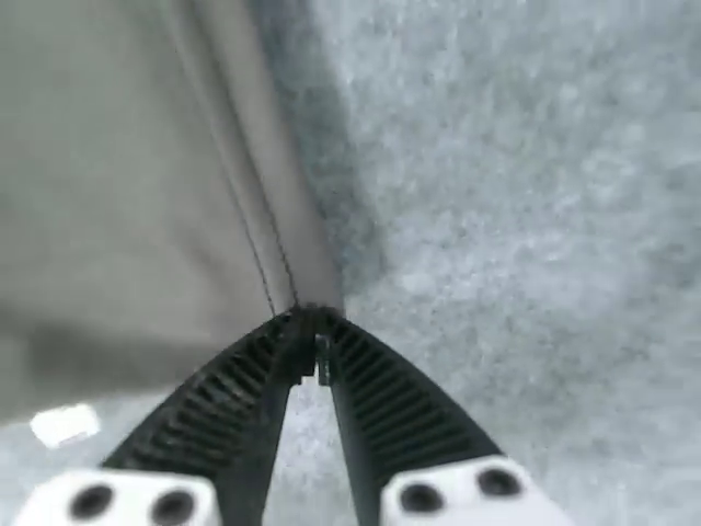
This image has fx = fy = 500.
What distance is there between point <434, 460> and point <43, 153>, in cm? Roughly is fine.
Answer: It comes to 11 cm.
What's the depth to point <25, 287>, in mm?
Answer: It's about 139 mm away.
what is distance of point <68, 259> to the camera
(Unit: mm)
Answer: It's 136 mm away.
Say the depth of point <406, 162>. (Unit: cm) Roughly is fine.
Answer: Looks like 13 cm.
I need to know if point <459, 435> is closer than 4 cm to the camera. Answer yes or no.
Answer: No.
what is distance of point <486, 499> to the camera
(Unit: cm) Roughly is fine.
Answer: 7 cm or so.
